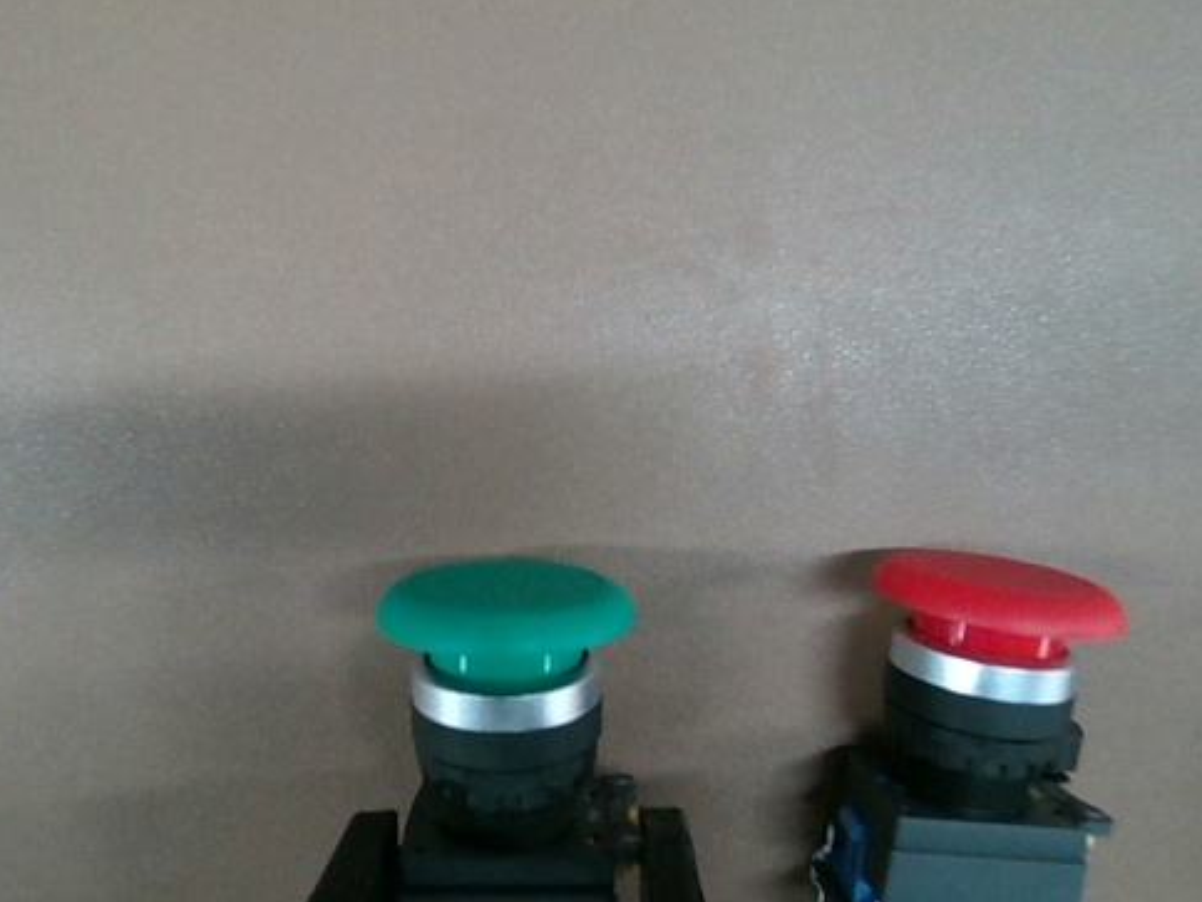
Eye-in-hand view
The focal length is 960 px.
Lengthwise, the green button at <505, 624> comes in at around 0.037 m.
